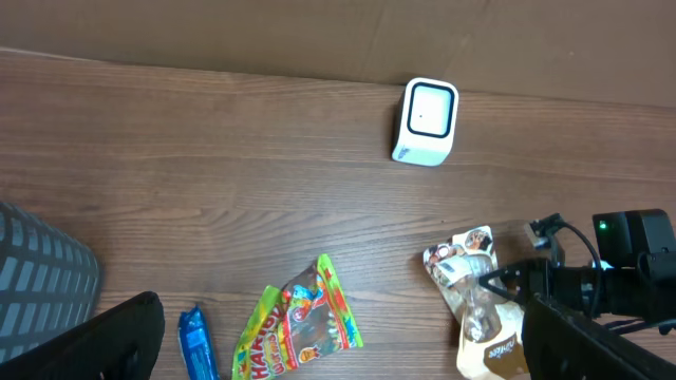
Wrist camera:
Would it be a mistake to describe the snack pouch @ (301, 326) as being to the left of the white barcode scanner in this photo?
no
If you sort the white barcode scanner and the snack pouch by negative x ascending, which is at index 0, the white barcode scanner or the snack pouch?
the white barcode scanner
